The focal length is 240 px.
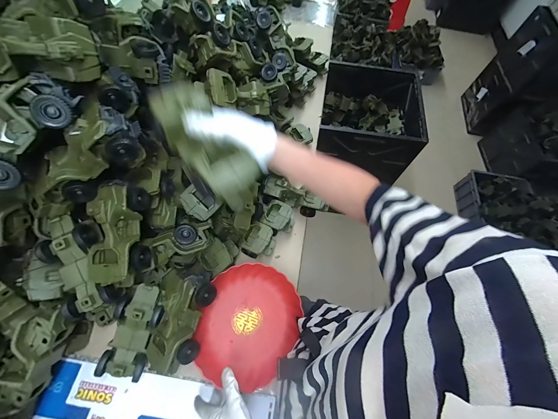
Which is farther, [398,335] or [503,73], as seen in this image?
[503,73]

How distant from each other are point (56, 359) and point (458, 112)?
2717 mm

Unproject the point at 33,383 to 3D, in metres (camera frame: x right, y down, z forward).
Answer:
(-0.437, 0.309, 0.420)

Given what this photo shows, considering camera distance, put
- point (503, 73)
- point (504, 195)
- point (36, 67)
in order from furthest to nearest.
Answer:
point (503, 73)
point (504, 195)
point (36, 67)

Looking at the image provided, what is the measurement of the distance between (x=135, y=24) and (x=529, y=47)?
6.545 feet

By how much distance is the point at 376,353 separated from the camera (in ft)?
0.716

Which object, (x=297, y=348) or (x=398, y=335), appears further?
(x=297, y=348)

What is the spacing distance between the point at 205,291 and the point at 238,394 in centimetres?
18.9

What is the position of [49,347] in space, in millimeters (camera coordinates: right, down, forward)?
(-404, 244, 417)

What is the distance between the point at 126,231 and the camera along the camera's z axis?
0.452 m

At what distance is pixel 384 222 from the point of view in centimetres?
33.3

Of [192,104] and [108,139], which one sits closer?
[192,104]

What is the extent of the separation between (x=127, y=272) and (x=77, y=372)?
12.14 inches

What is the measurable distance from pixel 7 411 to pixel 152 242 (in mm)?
362

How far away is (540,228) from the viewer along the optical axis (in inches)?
45.90

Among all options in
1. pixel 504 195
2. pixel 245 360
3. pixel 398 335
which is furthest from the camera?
pixel 504 195

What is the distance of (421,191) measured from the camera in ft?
5.703

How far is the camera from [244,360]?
53.0 cm

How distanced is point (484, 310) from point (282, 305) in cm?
44.2

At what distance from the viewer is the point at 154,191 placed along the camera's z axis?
48.8cm

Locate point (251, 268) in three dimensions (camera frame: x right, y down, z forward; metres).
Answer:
(-0.065, 0.140, 0.560)

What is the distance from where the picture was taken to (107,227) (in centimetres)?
42.2

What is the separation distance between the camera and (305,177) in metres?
0.366
